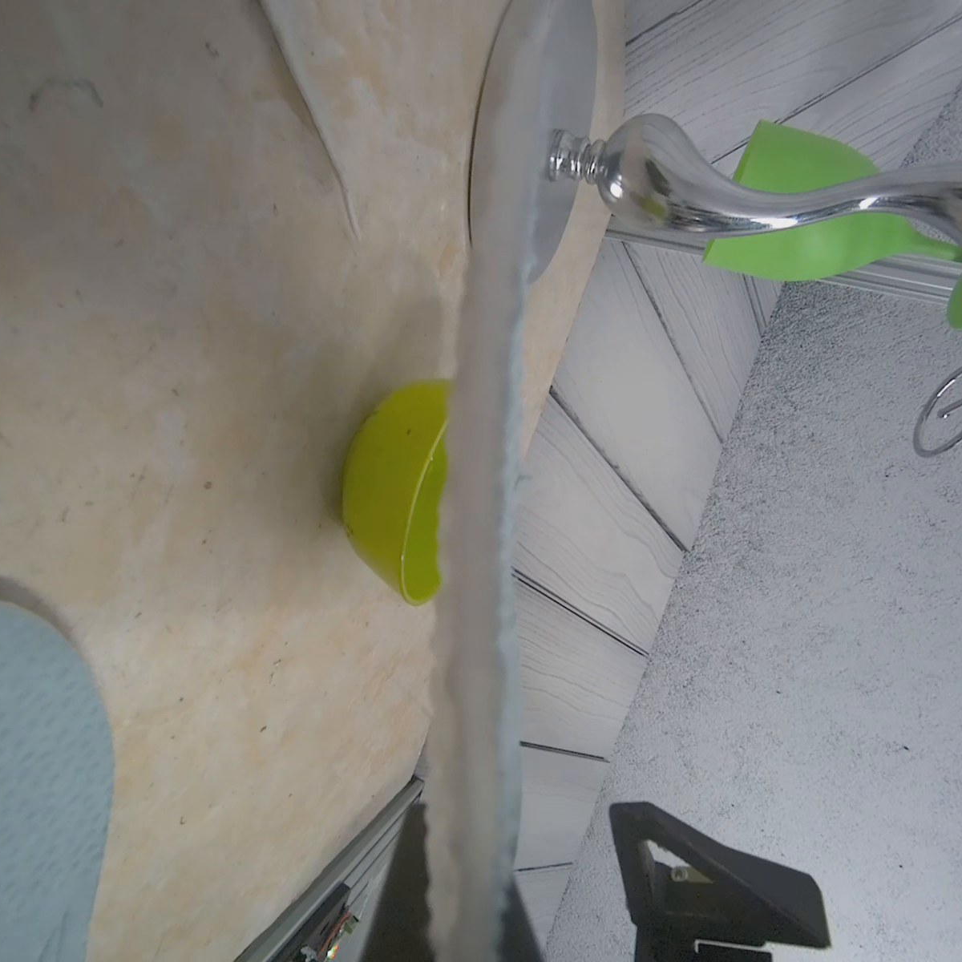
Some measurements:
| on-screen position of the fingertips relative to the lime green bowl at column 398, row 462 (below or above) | below |
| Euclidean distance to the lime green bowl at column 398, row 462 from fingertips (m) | 0.15 |
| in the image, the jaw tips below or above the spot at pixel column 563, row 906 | above |
